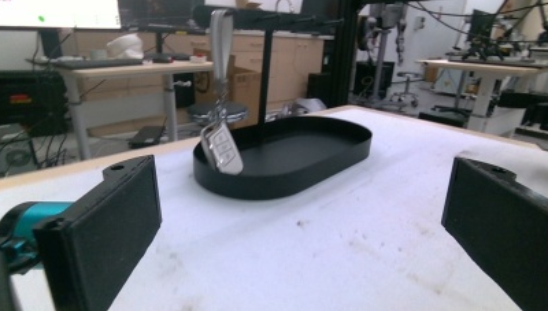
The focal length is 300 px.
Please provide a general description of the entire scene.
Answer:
Two black gripper jaws extend over a white tabletop, on which a black rack with a rounded base and an upright post is standing. A silver utensil-like item hangs from the rack. The background is a cluttered workspace with desks, screens, cardboard boxes and assorted equipment.
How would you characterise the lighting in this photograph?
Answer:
The scene is brightly lit, with the white tabletop appearing especially pale.
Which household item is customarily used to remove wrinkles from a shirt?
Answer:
A clothes iron
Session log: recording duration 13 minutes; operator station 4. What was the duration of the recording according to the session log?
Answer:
13 minutes
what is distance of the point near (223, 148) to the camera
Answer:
0.34 m
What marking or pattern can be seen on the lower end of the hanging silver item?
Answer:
Several small slot-like marks
